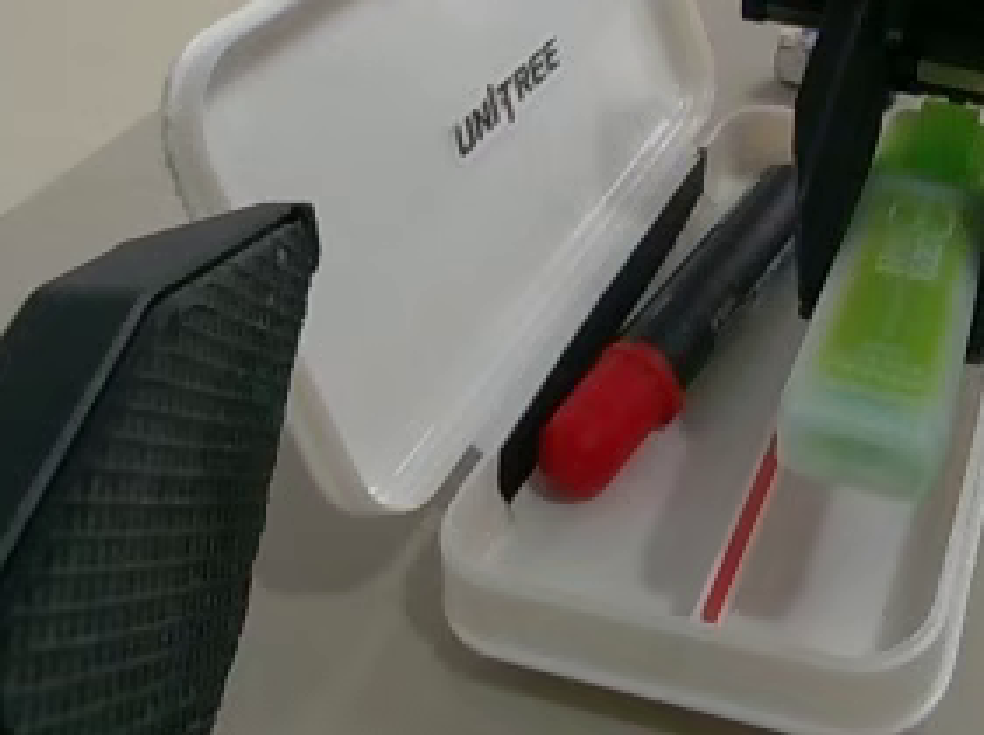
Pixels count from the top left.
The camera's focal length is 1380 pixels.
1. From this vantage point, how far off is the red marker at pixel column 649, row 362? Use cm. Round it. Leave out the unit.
27
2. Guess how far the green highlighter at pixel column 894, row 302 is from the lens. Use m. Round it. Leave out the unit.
0.22
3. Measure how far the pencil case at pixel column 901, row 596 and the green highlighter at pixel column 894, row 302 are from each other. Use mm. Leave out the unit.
49
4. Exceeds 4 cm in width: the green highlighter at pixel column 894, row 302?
no
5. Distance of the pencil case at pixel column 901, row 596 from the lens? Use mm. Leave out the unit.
225
